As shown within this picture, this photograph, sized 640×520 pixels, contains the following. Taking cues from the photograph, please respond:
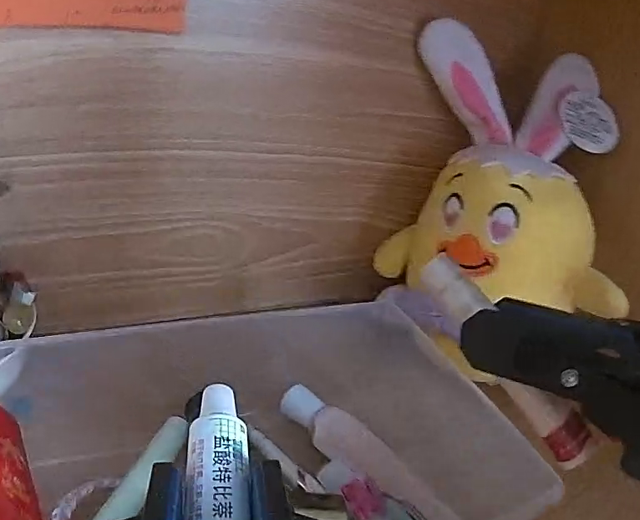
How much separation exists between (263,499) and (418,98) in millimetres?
369

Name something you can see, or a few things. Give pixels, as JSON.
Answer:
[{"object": "clear plastic bin", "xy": [495, 428]}]

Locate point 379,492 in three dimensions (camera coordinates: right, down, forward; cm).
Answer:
(3.3, 11.2, 23.4)

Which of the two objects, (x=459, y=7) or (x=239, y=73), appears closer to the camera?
(x=239, y=73)

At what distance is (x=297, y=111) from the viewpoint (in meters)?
0.360

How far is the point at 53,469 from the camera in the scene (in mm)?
227

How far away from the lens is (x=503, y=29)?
0.410 m

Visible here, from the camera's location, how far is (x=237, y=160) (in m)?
0.354

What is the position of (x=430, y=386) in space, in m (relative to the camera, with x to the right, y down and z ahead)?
(0.066, 0.071, 0.291)

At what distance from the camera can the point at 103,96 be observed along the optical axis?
28.5 cm

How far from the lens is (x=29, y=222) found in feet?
0.959

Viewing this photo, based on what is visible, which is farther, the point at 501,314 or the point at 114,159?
the point at 114,159

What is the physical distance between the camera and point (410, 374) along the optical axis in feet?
1.004

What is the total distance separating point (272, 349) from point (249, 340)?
0.061 ft

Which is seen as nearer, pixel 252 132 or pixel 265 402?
pixel 265 402

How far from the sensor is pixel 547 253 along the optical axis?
0.336 meters

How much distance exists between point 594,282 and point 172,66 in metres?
0.314

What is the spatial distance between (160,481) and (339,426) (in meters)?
0.199
